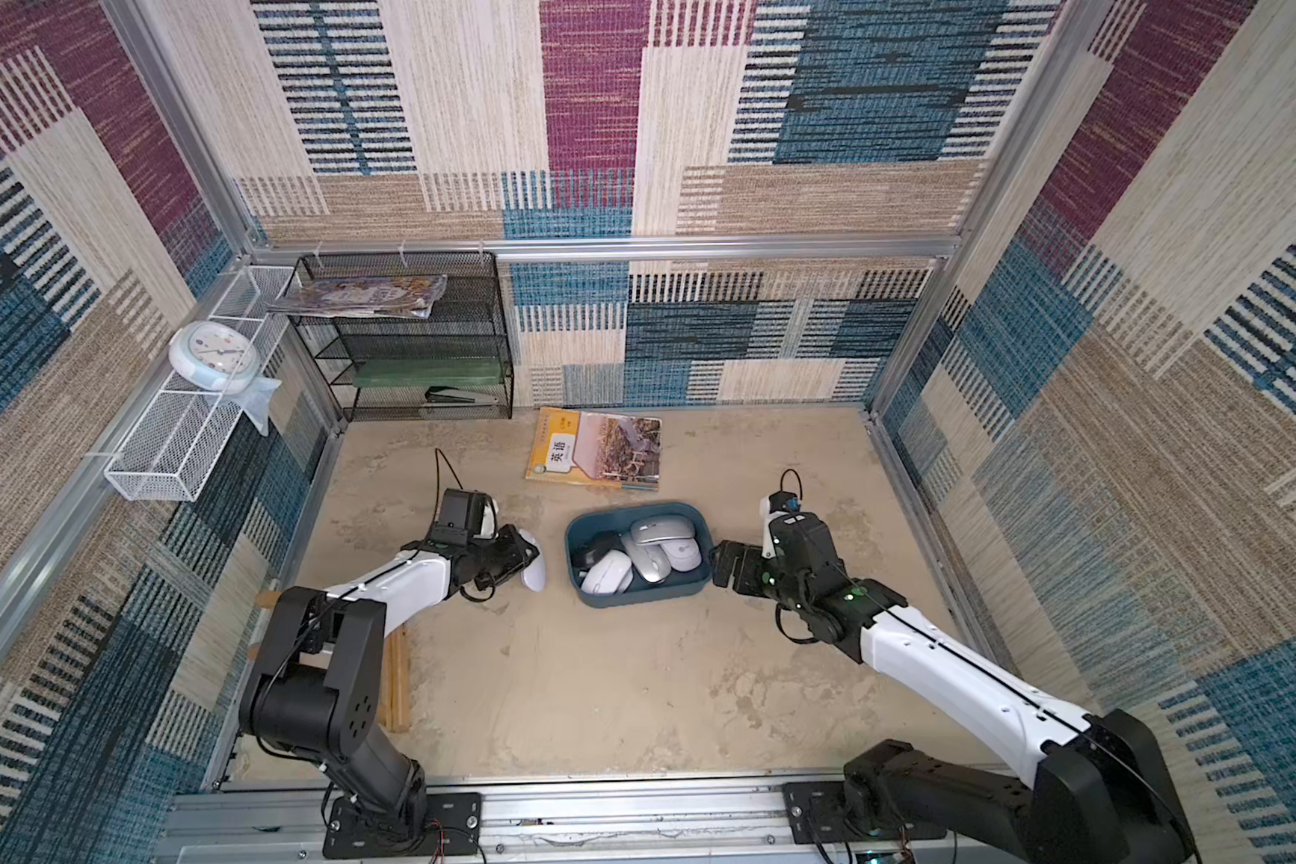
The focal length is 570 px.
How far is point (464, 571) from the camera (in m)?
0.720
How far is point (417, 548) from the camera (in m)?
0.698
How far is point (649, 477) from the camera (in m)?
1.097
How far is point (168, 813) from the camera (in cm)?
76.0
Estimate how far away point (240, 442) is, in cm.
93.5
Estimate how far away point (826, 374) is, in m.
1.207
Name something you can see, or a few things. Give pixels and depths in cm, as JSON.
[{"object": "black stapler", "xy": [436, 395], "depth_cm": 111.2}, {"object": "white round clock", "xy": [208, 356], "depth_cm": 76.1}, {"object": "magazine on shelf", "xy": [412, 296], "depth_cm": 88.7}, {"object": "black mesh desk shelf", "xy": [427, 338], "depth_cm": 112.9}, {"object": "silver grey computer mouse", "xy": [653, 531], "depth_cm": 99.2}, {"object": "yellow English textbook", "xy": [610, 450], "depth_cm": 114.5}]
